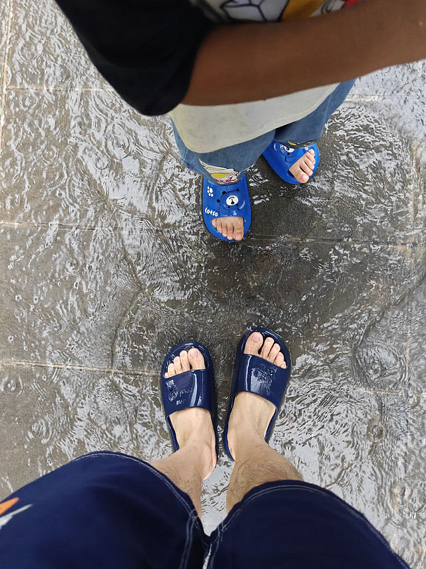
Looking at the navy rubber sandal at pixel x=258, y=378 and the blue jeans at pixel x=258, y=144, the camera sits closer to the blue jeans.
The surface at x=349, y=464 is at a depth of 1005 mm.
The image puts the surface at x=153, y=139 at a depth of 1036 mm.
